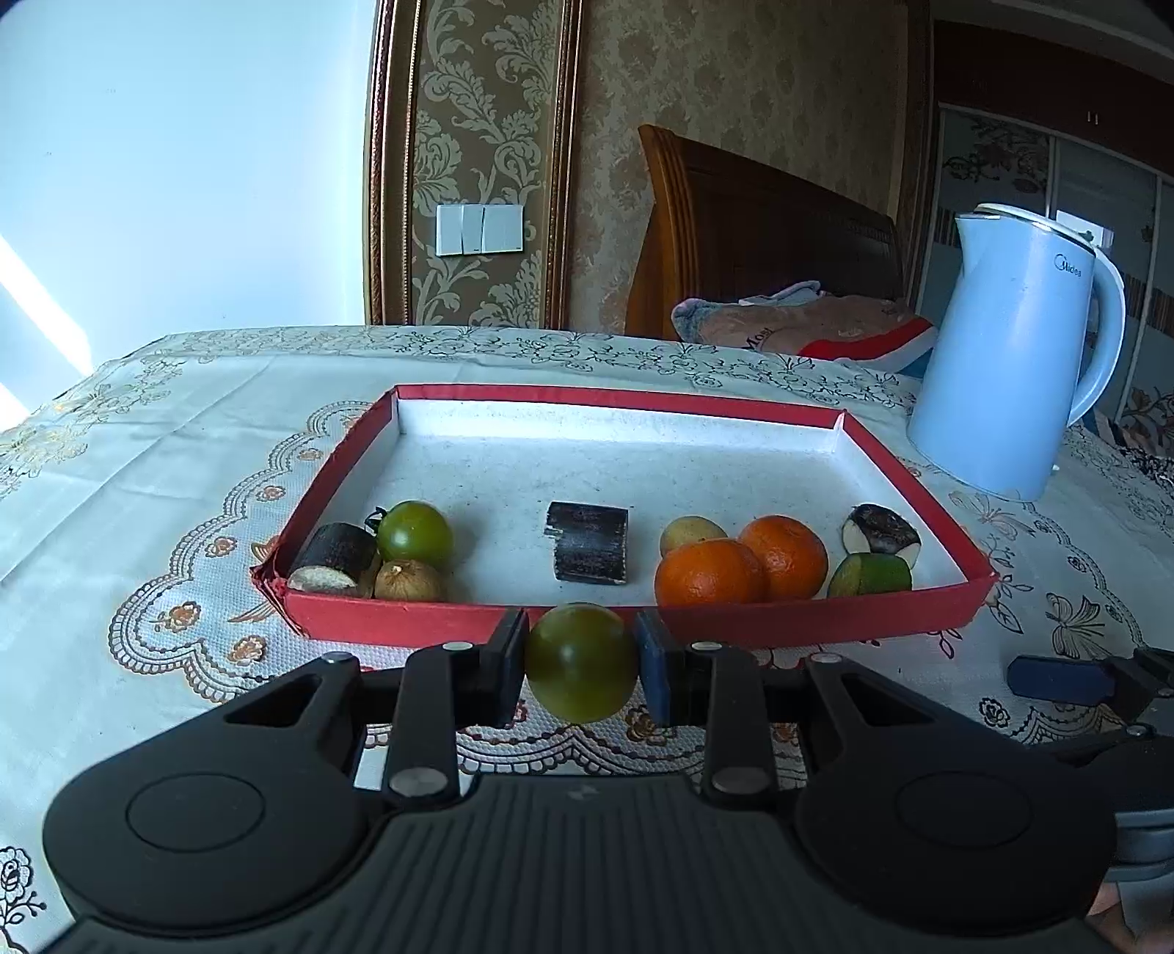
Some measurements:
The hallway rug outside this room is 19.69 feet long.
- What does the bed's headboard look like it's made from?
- Brown polished wood
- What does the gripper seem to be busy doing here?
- It seems to be picking up or placing small pieces of produce at the shallow box.
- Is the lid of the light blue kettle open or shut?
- The kettle's lid looks shut.
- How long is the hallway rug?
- 19.69 feet
- How distant is the thing seen at column 408, row 580 from the dark block seen at column 588, row 541 in cm?
- roughly 7.3 cm
